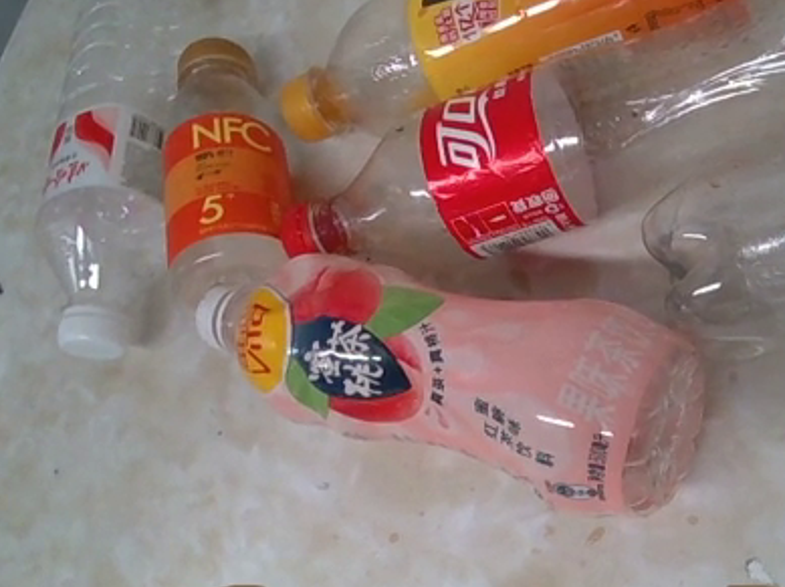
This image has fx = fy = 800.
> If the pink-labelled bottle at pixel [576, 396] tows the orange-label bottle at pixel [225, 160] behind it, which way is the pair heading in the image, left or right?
right
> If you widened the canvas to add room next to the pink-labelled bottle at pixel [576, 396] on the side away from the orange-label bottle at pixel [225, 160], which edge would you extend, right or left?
right
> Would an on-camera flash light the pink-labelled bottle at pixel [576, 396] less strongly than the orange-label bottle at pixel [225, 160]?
no
